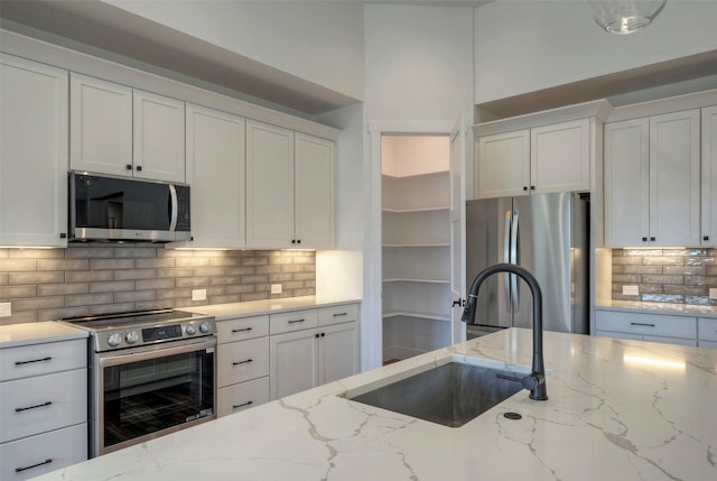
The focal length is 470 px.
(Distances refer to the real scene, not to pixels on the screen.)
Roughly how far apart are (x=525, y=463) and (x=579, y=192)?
3112mm

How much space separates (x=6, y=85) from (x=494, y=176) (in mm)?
3372

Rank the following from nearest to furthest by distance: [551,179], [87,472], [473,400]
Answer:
[87,472], [473,400], [551,179]

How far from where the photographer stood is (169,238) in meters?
2.86

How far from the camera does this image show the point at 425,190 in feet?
16.8

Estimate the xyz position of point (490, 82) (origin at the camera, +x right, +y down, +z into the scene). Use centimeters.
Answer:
(114, -137, 407)

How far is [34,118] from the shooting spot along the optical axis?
2.39m

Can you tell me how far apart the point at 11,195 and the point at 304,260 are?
2.31 meters

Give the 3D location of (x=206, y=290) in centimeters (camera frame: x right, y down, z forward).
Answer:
(-111, 37, 344)

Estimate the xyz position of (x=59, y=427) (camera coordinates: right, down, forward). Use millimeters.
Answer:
(-1397, 875, 2195)

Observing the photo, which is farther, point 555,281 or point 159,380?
point 555,281

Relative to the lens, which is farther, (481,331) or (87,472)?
(481,331)

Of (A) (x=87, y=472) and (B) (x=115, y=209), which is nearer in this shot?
(A) (x=87, y=472)

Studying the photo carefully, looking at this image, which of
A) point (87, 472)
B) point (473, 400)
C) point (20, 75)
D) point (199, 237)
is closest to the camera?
point (87, 472)

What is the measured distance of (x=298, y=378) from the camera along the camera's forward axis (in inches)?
132

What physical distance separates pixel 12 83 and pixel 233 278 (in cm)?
185

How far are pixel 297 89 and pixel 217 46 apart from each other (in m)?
0.86

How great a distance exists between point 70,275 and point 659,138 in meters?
4.05

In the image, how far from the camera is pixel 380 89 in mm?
4035

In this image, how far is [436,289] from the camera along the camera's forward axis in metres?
5.06

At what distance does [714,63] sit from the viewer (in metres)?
3.27

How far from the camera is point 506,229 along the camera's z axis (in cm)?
356

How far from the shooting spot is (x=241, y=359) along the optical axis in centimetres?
299
